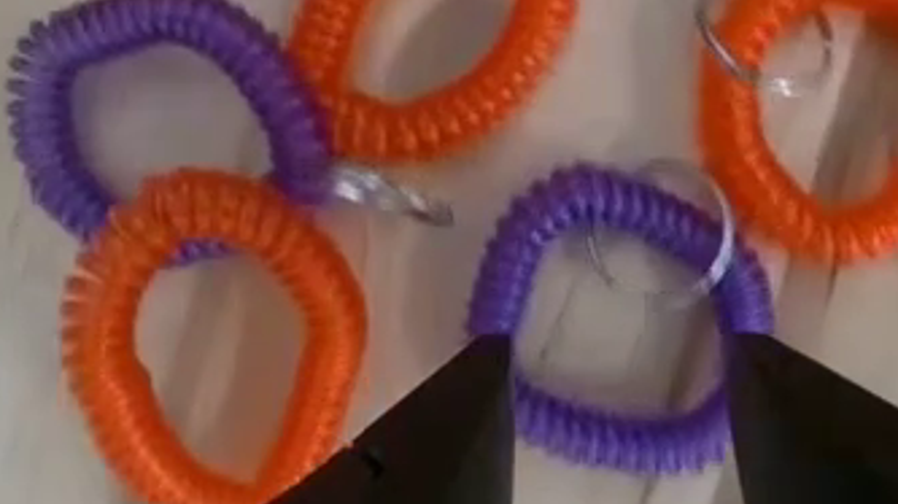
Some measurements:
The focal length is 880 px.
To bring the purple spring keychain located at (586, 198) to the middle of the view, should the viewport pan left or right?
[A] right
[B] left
A
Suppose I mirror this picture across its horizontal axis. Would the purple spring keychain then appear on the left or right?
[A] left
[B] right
B
